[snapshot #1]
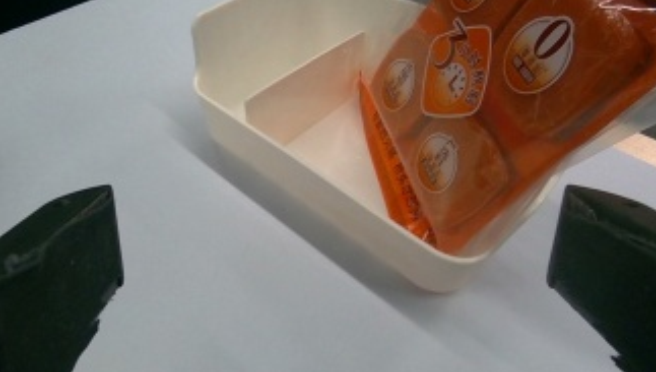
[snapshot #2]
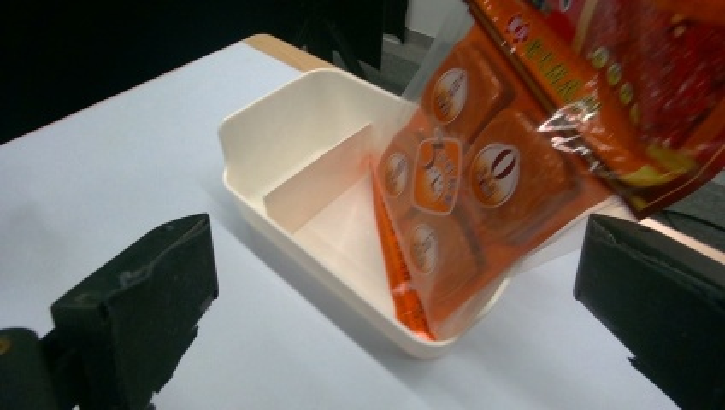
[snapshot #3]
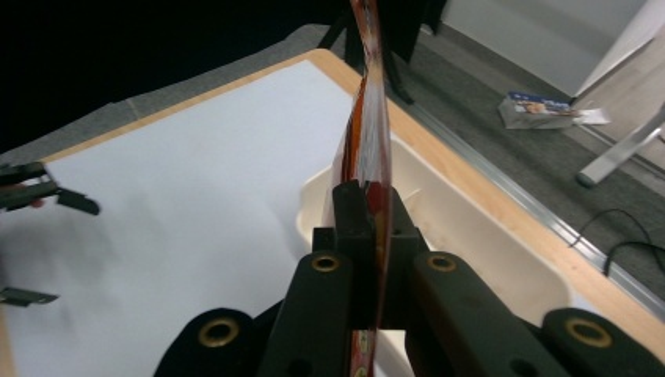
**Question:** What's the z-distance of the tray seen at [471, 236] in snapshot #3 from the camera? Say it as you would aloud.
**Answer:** thirty-four centimetres

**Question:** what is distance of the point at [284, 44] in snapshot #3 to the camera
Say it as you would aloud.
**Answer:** one hundred sixty-seven centimetres

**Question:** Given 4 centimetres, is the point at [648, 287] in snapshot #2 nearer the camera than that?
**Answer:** no

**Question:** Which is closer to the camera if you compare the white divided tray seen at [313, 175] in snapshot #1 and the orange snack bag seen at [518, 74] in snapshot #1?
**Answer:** the orange snack bag

